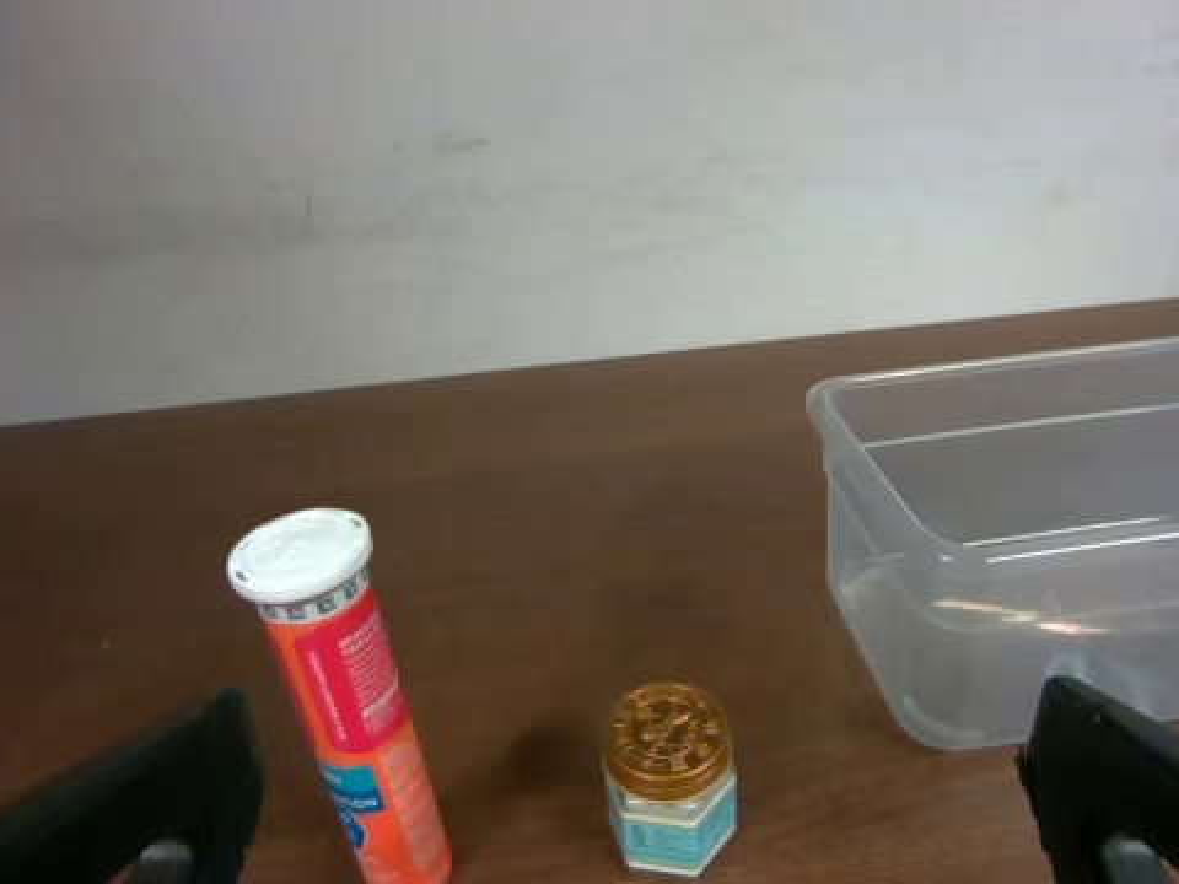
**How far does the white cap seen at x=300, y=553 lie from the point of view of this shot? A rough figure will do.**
The white cap seen at x=300, y=553 sits 197 mm from the camera.

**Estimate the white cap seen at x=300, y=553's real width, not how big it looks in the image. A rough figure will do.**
The white cap seen at x=300, y=553 is approximately 33 mm in width.

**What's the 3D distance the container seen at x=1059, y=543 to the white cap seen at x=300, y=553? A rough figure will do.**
The distance of the container seen at x=1059, y=543 from the white cap seen at x=300, y=553 is about 221 mm.

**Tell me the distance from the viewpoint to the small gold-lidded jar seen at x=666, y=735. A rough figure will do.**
The small gold-lidded jar seen at x=666, y=735 is at a depth of 244 mm.

